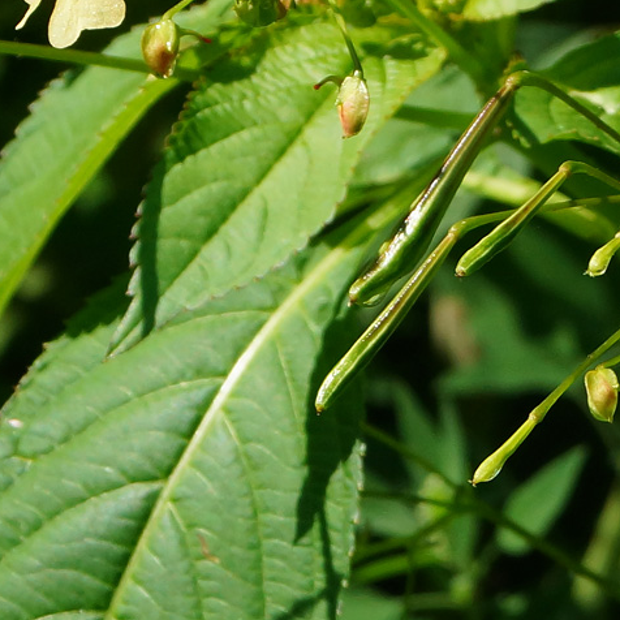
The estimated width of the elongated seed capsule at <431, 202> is 0.2 centimeters.
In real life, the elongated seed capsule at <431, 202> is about 1.9 centimeters long.
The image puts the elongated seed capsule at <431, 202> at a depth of 15.3 centimeters.
